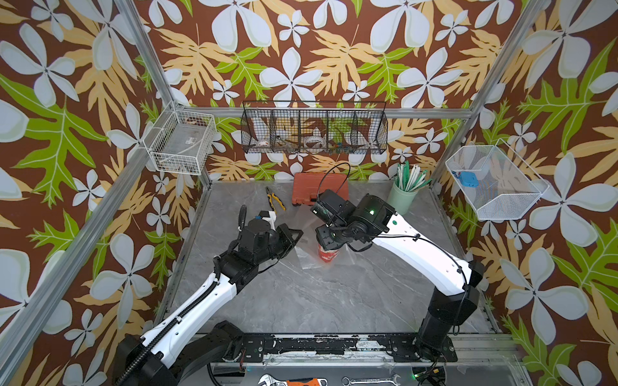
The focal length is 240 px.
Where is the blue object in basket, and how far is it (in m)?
(467, 179), 0.872 m
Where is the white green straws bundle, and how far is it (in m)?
(408, 179), 1.026 m
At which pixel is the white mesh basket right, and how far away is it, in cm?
(507, 188), 79.3 cm
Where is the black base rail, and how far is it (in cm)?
(267, 347), 76.2 cm
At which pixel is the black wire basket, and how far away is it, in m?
(273, 126), 0.982 m
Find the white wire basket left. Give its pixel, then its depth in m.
(180, 142), 0.871 m
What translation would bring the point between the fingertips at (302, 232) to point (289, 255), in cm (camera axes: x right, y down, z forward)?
-3.7, 6.7, -4.2
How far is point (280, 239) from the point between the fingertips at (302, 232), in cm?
11.2
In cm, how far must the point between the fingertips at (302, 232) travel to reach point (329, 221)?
24.7
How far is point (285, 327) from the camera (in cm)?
80.2
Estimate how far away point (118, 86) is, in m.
0.696
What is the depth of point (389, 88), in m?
0.891
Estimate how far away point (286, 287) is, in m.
0.886
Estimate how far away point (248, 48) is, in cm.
78.9
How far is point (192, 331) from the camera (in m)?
0.456
